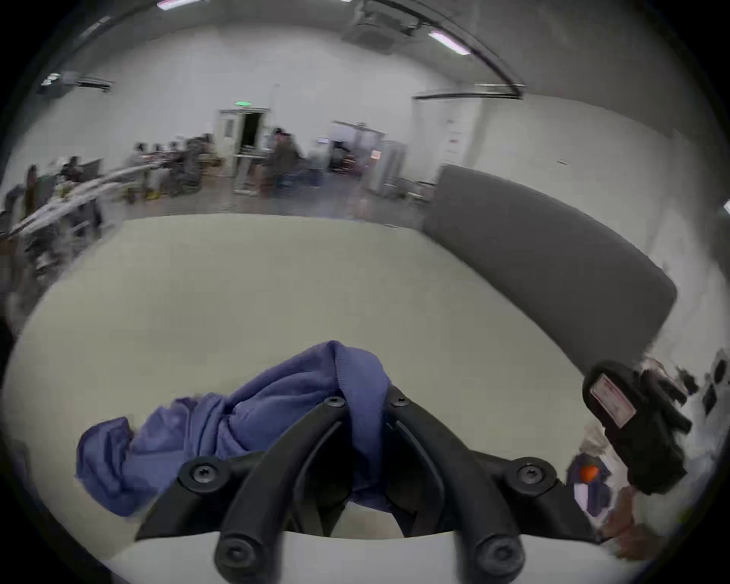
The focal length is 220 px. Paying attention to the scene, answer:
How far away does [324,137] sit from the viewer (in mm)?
5452

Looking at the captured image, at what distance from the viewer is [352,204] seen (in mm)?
4475

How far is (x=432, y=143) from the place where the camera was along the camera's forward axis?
667.9 cm

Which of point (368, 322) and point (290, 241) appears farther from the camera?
point (290, 241)

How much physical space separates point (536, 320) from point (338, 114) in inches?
285.97

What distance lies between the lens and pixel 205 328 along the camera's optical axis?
0.382 m

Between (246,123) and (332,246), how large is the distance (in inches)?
258.67

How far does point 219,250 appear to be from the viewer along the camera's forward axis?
2.157ft

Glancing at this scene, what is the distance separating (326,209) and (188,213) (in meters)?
2.296

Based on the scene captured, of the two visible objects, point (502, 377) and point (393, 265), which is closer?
point (502, 377)

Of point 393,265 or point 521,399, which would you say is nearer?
point 521,399

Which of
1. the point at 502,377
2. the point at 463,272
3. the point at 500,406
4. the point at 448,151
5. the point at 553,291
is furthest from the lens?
the point at 448,151

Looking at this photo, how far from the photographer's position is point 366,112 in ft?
17.499

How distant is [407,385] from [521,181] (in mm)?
7562

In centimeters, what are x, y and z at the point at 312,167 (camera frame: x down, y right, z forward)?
(-349.4, -148.3, 531.1)

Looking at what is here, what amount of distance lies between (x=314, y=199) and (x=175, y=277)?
164.70 inches

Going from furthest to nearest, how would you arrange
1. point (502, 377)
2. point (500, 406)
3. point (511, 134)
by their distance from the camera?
point (511, 134), point (502, 377), point (500, 406)

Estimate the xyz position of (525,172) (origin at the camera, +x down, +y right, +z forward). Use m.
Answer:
(-3.733, 4.942, 4.815)

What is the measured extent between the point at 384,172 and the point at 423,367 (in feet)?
22.046

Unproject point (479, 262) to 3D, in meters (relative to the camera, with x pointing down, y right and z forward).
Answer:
(-0.154, 0.589, 1.018)

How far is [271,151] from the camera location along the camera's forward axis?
116.38 inches

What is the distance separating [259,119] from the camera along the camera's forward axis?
4385 millimetres

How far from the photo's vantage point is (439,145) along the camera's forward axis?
22.315ft
